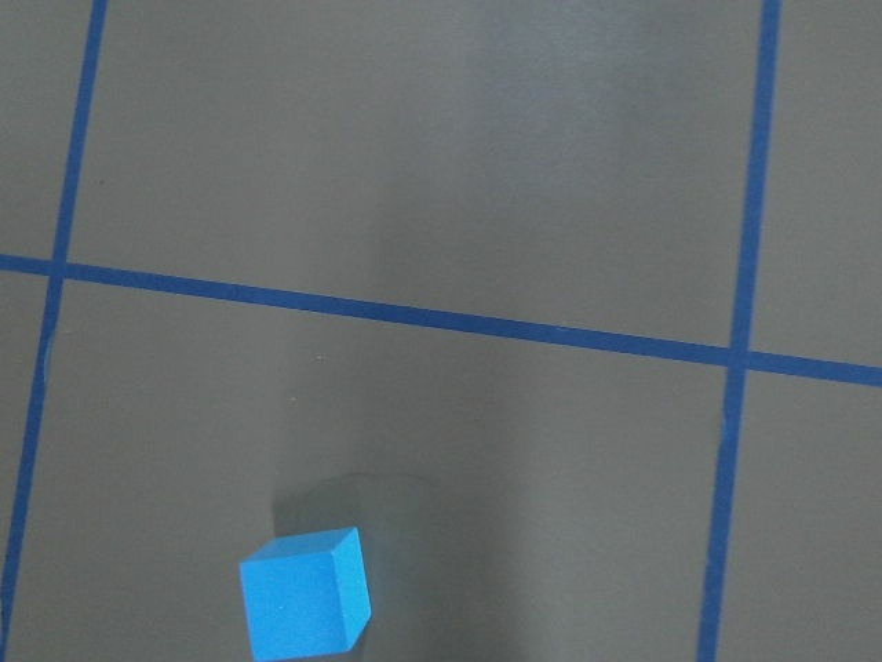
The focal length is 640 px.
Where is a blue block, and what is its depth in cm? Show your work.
Location: (305, 585)
Edges: (246, 604), (366, 586)
Size in the image = √((366 − 246)² + (604 − 586)²) = 121 px
Physical size ≈ 6.5 cm
Depth = focal length × physical size / size in the image = 640 × 6.5 / 121 = 34.4 cm
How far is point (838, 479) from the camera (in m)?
0.341
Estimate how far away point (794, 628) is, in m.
0.339
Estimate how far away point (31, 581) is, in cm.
38.5
